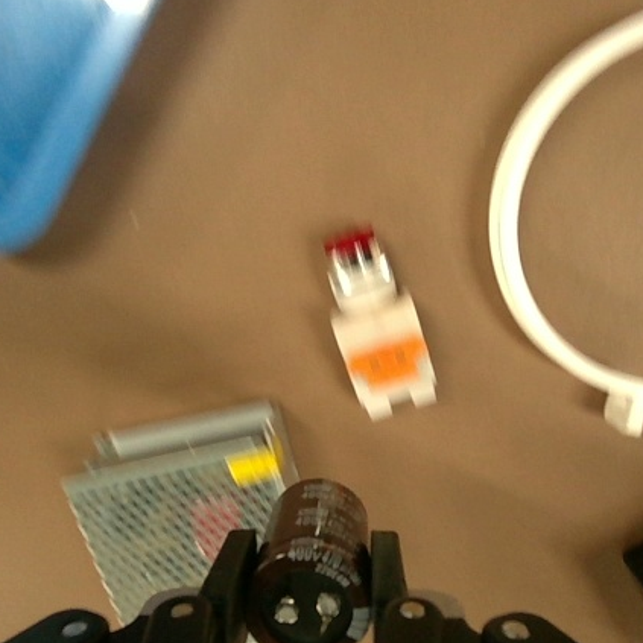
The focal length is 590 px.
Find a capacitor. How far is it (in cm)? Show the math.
Location: (309, 563)
Edges: (256, 570), (370, 570)
Size in pixels = 370 − 256 = 114 px
Actual size ≈ 2.7 cm
Depth = focal length × actual size ÷ size in pixels = 590 × 2.7 ÷ 114 = 14.0 cm
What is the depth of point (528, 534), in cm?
31.7
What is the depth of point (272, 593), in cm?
13.6
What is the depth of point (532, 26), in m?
0.246
